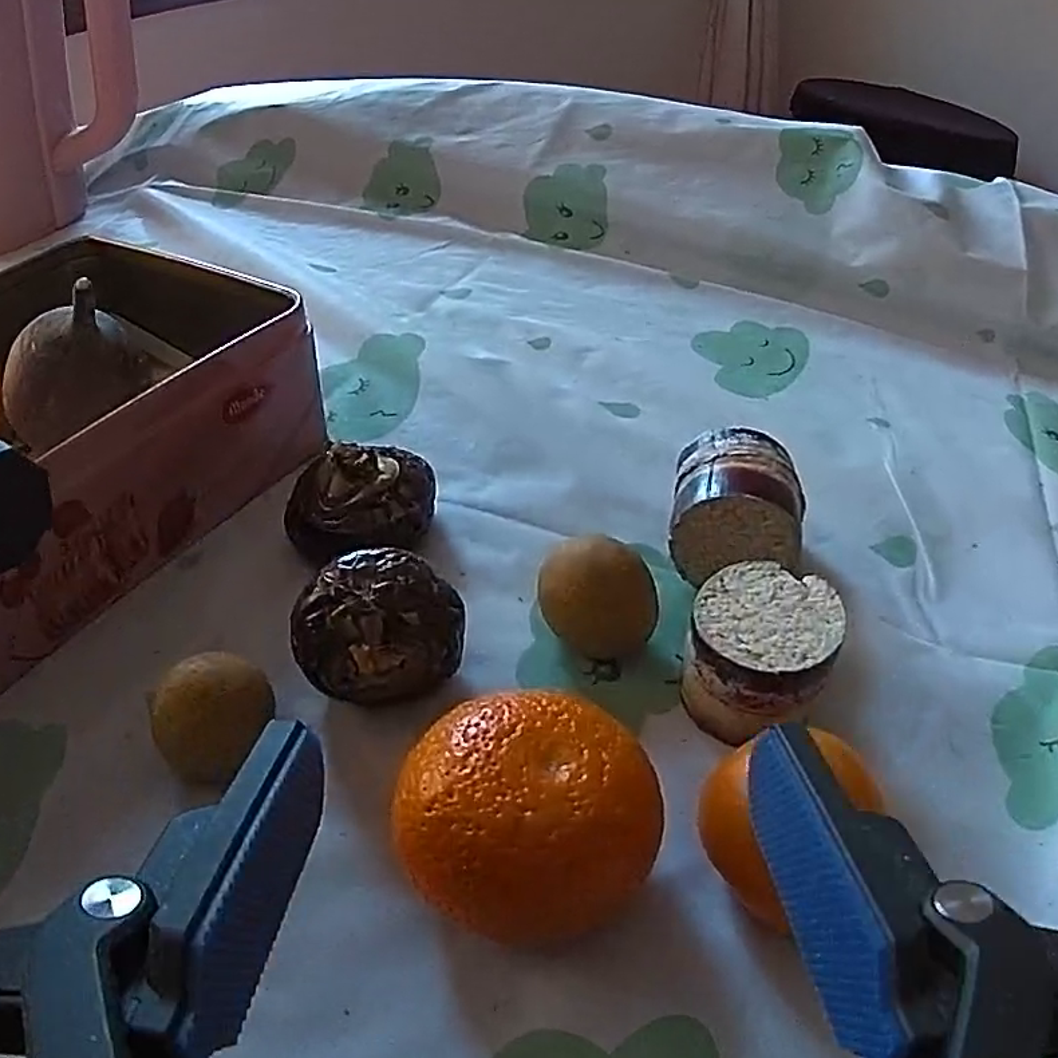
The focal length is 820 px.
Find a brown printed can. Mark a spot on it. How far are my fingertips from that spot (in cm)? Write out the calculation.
Where the fingertips would meet: at (537, 747), depth: about 12.9 cm
Brown printed can: at (739, 496), depth: about 18.9 cm
Forward = object depth - fingertip depth = 18.9 - 12.9 = 6.0 cm
Right of the fingertips: about 4.8 cm
Down from the fingertips: about -4.2 cm
Distance = sqrt(forward^2 + right^2 + down^2) = sqrt(6.0^2 + 4.8^2 + (-4.2)^2) = 8.8 cm
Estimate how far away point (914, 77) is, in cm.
194.3
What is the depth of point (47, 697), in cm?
17.2
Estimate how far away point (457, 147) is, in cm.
39.2
